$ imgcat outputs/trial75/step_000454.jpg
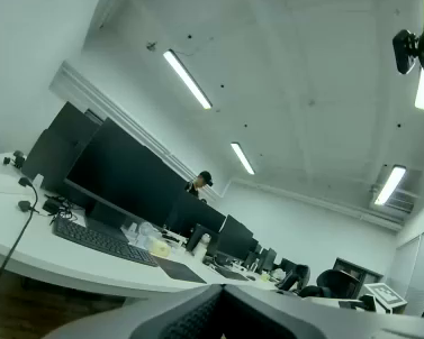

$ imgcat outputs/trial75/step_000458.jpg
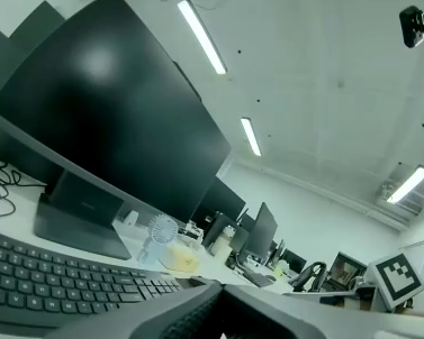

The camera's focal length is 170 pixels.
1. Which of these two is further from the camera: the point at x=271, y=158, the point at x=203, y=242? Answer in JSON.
{"value": "point at x=271, y=158"}
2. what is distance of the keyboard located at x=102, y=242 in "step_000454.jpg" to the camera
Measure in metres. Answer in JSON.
{"value_m": 0.5}
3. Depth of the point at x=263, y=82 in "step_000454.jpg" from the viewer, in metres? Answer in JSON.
{"value_m": 2.7}
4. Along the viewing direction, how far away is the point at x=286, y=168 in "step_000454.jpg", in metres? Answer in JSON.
{"value_m": 4.3}
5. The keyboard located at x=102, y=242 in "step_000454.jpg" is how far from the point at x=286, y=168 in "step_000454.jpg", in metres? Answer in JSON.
{"value_m": 4.5}
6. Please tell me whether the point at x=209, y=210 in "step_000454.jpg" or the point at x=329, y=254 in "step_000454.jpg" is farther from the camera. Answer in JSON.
{"value": "point at x=329, y=254 in \"step_000454.jpg\""}
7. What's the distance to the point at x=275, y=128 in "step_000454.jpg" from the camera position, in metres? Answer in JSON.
{"value_m": 3.4}
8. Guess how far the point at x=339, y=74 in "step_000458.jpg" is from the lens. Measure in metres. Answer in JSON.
{"value_m": 2.0}
